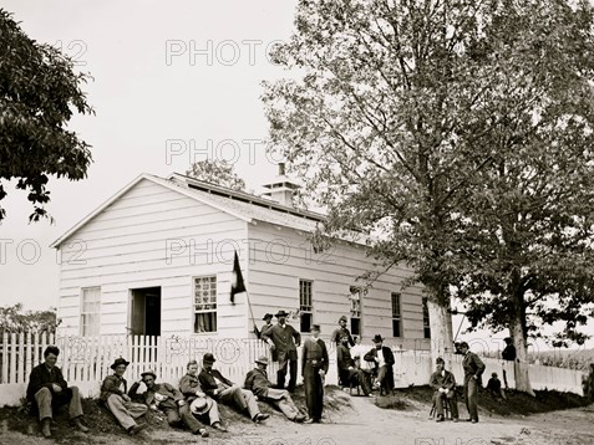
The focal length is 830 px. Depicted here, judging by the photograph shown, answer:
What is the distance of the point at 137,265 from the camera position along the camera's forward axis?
24.3 meters

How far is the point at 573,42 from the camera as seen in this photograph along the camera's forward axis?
23.1 m

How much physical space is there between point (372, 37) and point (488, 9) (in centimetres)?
331

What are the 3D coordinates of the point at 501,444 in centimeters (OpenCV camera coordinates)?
(378, 412, 1540)

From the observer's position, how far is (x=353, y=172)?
22868mm

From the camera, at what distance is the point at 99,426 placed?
45.0 ft

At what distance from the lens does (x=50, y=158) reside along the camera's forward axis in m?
13.2

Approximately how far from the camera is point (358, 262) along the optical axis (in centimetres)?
2699

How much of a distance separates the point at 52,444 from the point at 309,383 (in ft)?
18.9

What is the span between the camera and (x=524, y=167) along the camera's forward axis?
22.4 meters

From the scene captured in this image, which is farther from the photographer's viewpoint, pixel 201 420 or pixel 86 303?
pixel 86 303

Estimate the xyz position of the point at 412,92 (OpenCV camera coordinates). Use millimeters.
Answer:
(3009, -3381, 21493)

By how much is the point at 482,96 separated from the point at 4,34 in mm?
12901

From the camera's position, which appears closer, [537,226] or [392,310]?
[537,226]

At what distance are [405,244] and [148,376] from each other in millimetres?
9232

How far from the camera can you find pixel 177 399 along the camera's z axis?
595 inches

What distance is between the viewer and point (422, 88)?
2173 cm

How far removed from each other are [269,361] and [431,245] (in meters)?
5.60

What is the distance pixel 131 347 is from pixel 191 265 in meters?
6.96

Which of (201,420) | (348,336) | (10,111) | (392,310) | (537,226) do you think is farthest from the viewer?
(392,310)

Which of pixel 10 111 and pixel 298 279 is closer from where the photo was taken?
pixel 10 111

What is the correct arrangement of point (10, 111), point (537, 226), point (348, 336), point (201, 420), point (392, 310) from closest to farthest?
point (10, 111) → point (201, 420) → point (348, 336) → point (537, 226) → point (392, 310)

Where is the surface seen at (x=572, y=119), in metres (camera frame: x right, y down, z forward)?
(7.79, -2.91, 23.47)
